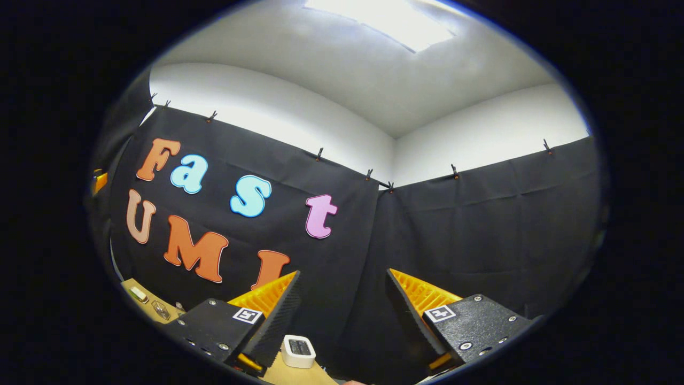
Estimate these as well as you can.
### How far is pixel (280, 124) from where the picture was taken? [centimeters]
139.9 centimeters

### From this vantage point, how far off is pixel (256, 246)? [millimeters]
714 millimeters

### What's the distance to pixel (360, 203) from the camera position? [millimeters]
998 millimeters

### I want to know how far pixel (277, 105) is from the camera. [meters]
1.371 meters

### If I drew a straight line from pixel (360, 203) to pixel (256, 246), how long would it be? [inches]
24.3 inches

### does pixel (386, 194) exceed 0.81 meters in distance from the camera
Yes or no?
yes

